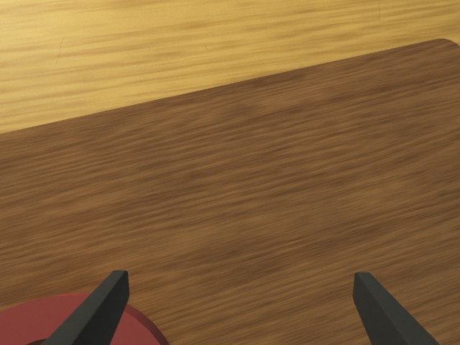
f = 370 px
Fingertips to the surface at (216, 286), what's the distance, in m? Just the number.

0.059

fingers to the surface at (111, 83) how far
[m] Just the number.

0.149

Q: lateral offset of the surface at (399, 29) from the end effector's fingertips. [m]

0.112 to the right

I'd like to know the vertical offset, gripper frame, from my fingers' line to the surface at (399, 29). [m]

0.108 up

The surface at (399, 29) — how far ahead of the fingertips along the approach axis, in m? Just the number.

0.153

